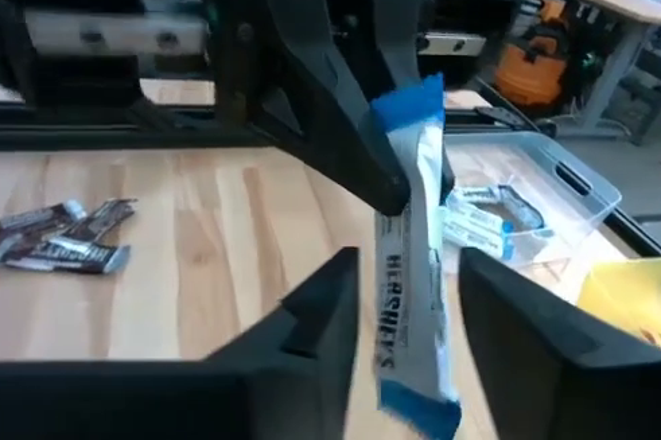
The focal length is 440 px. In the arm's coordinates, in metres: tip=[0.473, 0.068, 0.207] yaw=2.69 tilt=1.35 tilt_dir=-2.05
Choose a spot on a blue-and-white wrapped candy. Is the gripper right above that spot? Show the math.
Blue-and-white wrapped candy: pixel (408, 281)
Going straight down, the gripper lands at: (421, 272)
Offset right in the image ≈ -0.003 m
Offset up in the image ≈ -0.001 m
Image right, in the arm's axes = (cos(yaw), sin(yaw)) = (cos(2.69), sin(2.69)) = (-0.900, 0.436)
Image up, in the arm's axes = (-sin(yaw), cos(yaw)) = (-0.436, -0.900)
Move = offset right × image right + offset up × image up = -0.003 × (-0.900, 0.436) + (-0.001) × (-0.436, -0.900) = (0.003, 0.000) m
Target = tip + move = (0.473, 0.068) + (0.003, 0.000) = (0.476, 0.068) m
Distance to move = √(0.003² + 0.000²) = 0.003 m
Lined up (within 0.02 m)? 0.003 < 0.02, so yes
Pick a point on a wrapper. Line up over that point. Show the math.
Wrapper: pixel (401, 112)
Going straight down, the gripper lands at: (421, 272)
Offset right in the image ≈ -0.009 m
Offset up in the image ≈ 0.031 m
Image right, in the arm's axes = (cos(yaw), sin(yaw)) = (cos(2.69), sin(2.69)) = (-0.900, 0.436)
Image up, in the arm's axes = (-sin(yaw), cos(yaw)) = (-0.436, -0.900)
Move = offset right × image right + offset up × image up = -0.009 × (-0.900, 0.436) + 0.031 × (-0.436, -0.900) = (-0.005, -0.032) m
Target = tip + move = (0.473, 0.068) + (-0.005, -0.032) = (0.468, 0.036) m
Distance to move = √((-0.005)² + (-0.032)²) = 0.032 m
Already lined up (within 0.02 m)? 0.032 ≥ 0.02, so no
